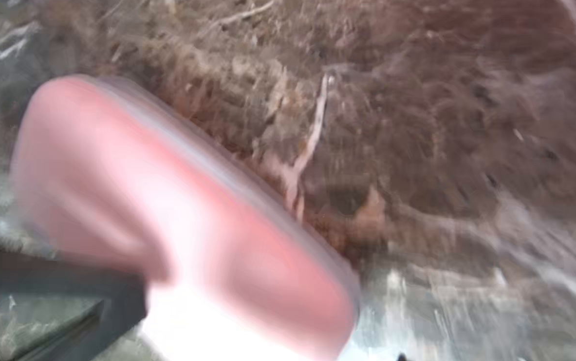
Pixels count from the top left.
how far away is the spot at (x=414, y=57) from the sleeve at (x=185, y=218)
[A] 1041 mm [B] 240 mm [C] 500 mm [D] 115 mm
D
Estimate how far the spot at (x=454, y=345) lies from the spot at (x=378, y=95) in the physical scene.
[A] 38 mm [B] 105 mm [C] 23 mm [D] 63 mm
B
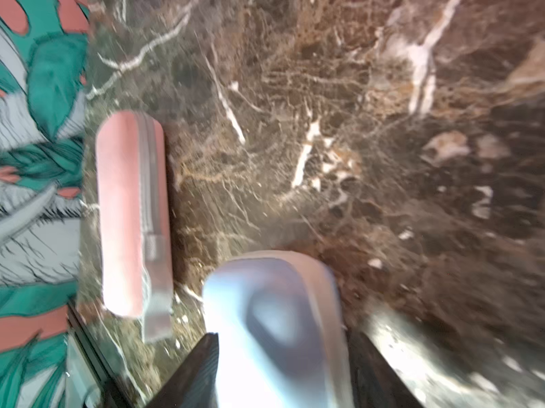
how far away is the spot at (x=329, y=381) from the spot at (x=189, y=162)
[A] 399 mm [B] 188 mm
B
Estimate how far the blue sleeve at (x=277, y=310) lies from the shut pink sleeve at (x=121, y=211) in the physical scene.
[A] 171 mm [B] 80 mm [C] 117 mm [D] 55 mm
A
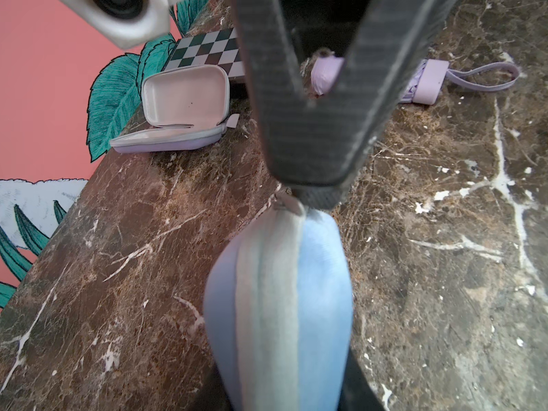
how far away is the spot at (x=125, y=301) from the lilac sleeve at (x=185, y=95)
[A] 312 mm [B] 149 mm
A
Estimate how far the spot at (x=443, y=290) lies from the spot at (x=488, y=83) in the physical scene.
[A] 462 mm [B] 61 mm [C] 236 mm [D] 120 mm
C
